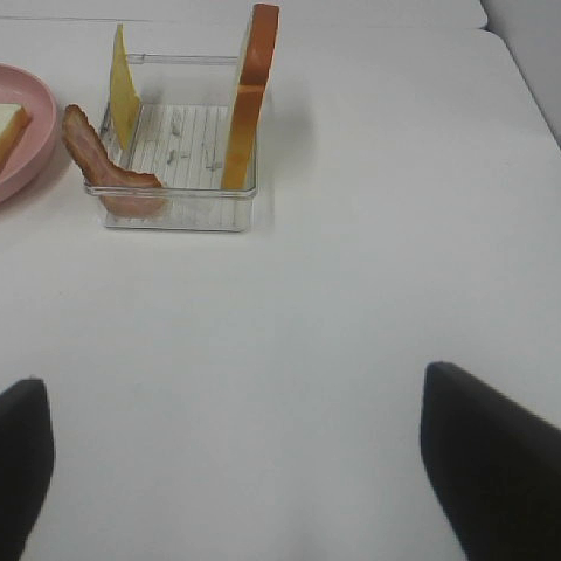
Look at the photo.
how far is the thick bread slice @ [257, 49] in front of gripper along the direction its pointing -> 13.8 inches.
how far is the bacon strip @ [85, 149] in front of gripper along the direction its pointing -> 13.4 inches.
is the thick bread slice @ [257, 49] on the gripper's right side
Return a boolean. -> True
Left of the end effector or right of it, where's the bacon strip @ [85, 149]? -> Left.
